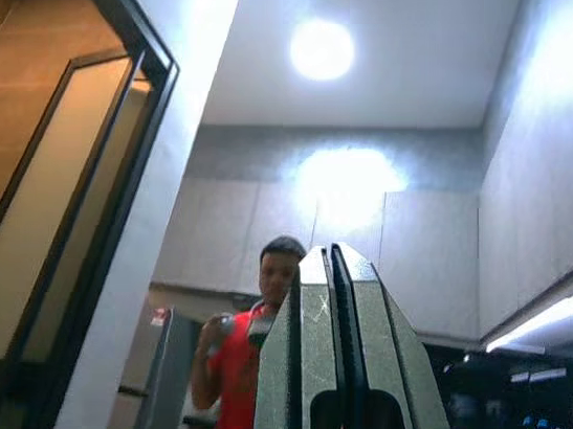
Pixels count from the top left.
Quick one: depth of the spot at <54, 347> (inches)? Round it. 36 inches.
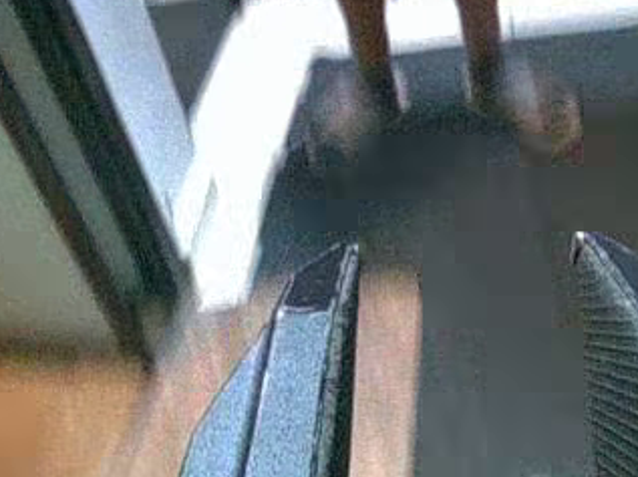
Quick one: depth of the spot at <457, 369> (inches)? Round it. 39 inches.
